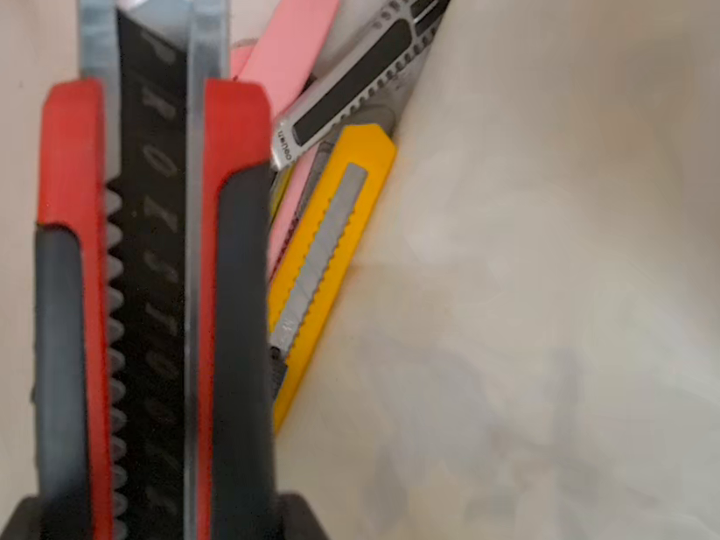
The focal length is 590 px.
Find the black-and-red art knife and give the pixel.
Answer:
(153, 211)

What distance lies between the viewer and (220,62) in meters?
0.069

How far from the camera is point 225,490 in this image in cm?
6.9

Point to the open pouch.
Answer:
(612,248)

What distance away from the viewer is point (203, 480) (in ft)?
0.228

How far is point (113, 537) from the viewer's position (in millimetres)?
69

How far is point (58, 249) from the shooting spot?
61mm
